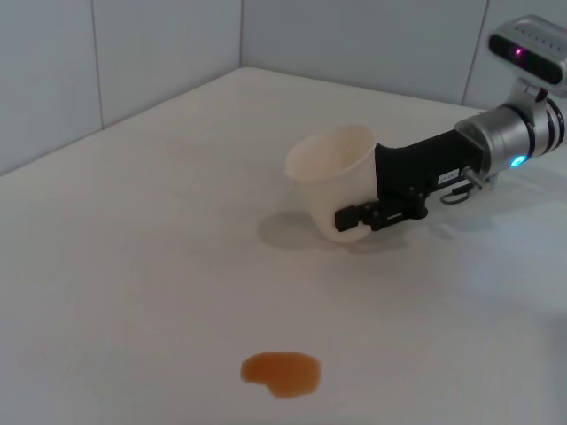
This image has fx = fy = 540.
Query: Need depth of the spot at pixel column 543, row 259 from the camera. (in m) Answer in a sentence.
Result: The spot at pixel column 543, row 259 appears at a camera distance of 0.478 m.
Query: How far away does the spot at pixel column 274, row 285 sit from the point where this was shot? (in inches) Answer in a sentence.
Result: In camera coordinates, the spot at pixel column 274, row 285 has a depth of 16.2 in.
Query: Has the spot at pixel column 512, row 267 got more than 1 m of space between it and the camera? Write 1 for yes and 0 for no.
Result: 0
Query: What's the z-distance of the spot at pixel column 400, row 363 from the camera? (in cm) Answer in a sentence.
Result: The range from the camera to the spot at pixel column 400, row 363 is 35.1 cm.
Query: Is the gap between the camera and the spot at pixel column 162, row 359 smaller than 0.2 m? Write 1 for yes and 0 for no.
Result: 0
